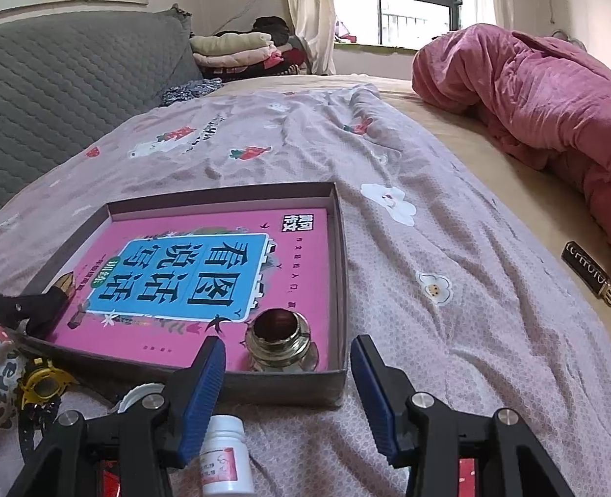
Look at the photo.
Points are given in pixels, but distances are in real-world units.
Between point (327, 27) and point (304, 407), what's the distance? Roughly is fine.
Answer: approx. 2.7 meters
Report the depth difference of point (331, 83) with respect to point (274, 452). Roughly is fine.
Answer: approx. 1.1 meters
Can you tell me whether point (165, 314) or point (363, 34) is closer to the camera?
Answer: point (165, 314)
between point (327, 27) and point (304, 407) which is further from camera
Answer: point (327, 27)
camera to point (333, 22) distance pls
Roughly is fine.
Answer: approx. 2.0 meters
